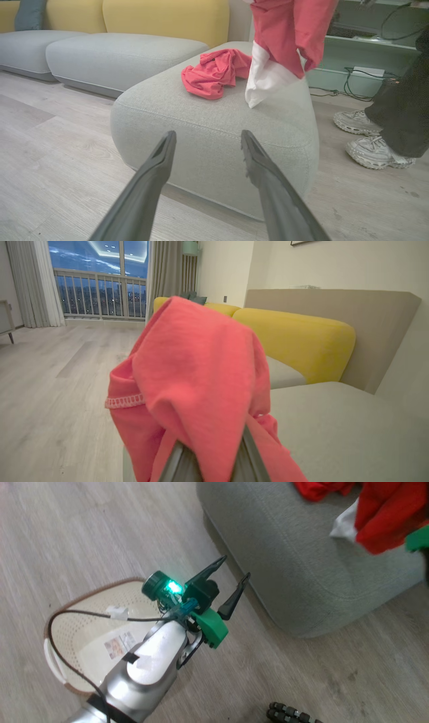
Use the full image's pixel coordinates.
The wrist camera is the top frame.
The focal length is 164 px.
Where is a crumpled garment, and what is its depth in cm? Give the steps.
Pixel: (214, 72)
Edges: (189, 92), (242, 52)
Apparent span = √((242 - 189)² + (92 - 52)²) = 66 px
Physical span ≈ 18.0 cm
Depth = focal length × physical span / apparent span = 164 × 18.0 / 66 = 44.7 cm
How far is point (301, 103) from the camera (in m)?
0.448
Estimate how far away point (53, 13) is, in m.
1.777
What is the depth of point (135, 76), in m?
0.951
